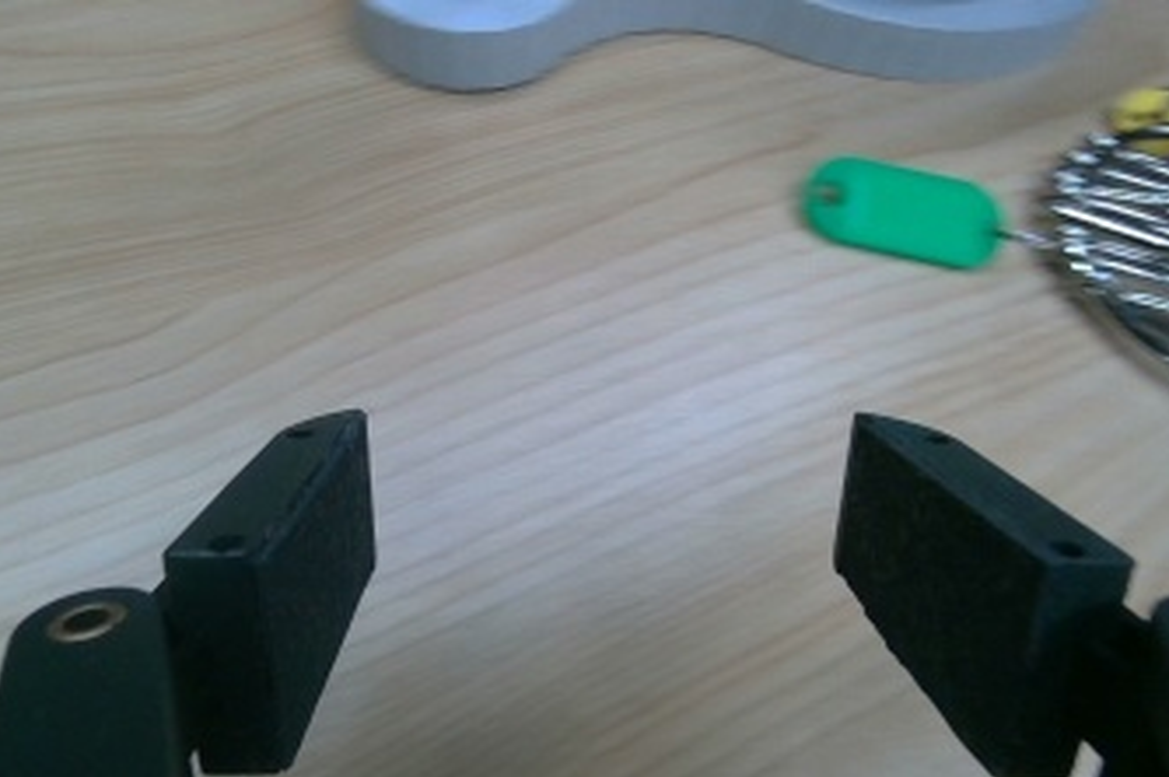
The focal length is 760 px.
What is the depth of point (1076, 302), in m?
0.175
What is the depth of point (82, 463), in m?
0.131
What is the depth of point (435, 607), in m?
0.125
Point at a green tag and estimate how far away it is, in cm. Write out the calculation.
Pixel: (904, 211)
Edge pixels: (806, 190), (1000, 233)
Span in pixels = √((1000 - 806)² + (233 - 190)²) = 199 px
True span ≈ 4.6 cm
Depth = focal length × true span / span in pixels = 760 × 4.6 / 199 = 17.6 cm
